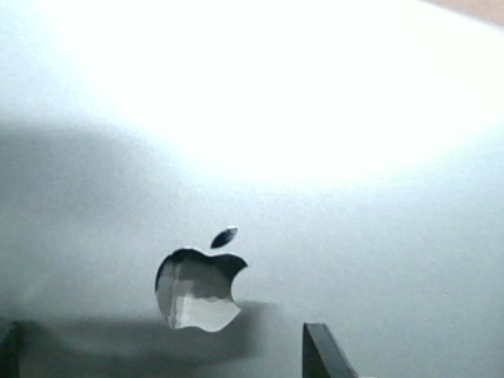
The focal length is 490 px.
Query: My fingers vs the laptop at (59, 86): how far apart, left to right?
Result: left 1.2 inches
